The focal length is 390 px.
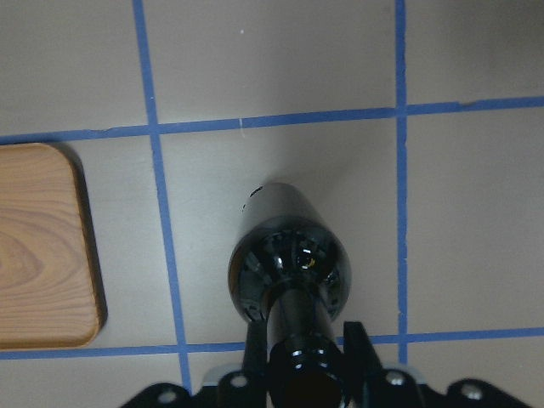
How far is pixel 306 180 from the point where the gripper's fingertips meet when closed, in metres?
0.247

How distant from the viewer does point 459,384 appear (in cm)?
10.9

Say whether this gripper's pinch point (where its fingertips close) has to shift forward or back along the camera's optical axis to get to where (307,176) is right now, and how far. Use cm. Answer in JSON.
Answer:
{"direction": "forward", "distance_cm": 23.2}

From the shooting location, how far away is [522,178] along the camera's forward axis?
0.385 metres

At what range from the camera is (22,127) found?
394 millimetres

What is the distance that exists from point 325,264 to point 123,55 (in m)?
0.297

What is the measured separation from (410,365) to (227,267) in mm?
227

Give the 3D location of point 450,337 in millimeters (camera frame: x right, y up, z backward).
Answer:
(187, -143, -421)

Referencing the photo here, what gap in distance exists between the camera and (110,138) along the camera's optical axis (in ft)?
1.290

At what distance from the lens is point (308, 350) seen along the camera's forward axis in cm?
13.6

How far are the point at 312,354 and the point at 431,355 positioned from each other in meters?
0.350

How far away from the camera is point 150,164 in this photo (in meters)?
0.397

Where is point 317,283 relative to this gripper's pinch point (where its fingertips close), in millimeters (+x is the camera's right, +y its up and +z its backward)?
(9, 17, -41)

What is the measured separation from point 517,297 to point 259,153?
0.307 metres

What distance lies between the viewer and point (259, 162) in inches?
15.43

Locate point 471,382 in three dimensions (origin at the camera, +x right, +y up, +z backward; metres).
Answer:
(0.053, -0.049, -0.107)

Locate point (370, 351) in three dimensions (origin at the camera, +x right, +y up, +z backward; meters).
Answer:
(0.032, -0.050, -0.133)

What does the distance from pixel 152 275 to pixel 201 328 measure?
79mm

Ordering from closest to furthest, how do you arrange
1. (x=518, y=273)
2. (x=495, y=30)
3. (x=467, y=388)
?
(x=467, y=388) < (x=495, y=30) < (x=518, y=273)

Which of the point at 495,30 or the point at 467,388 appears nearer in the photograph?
the point at 467,388

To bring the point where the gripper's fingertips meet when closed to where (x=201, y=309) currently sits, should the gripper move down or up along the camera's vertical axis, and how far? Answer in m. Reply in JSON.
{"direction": "down", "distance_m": 0.057}

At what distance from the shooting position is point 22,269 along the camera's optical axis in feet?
1.386

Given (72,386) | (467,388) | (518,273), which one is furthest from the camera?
(72,386)

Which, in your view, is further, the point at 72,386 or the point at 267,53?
the point at 72,386

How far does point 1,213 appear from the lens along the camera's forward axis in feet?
1.348

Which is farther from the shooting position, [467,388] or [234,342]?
[234,342]

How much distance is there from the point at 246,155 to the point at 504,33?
265 millimetres
